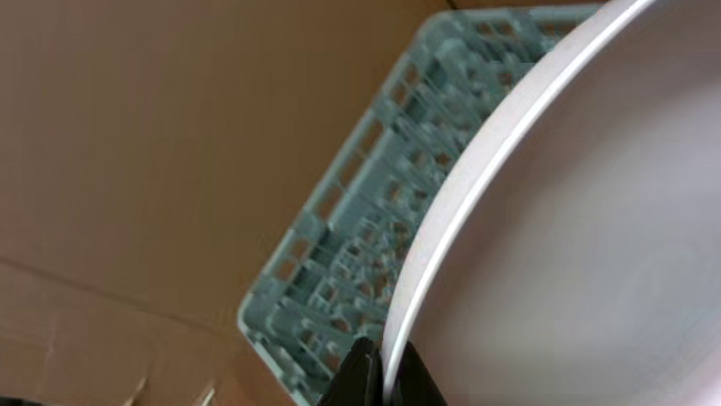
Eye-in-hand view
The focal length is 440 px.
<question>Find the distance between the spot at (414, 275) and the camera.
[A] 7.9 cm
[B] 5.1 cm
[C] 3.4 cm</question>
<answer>A</answer>
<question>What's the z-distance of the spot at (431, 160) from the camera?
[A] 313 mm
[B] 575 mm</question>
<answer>B</answer>
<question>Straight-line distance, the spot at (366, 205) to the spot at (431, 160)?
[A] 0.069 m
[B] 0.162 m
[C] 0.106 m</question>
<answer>C</answer>
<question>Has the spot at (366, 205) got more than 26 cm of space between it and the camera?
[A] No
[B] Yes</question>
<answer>B</answer>
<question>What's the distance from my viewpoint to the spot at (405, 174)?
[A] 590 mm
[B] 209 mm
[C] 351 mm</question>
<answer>A</answer>
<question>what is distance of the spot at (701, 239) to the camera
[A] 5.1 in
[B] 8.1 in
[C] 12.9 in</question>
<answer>A</answer>
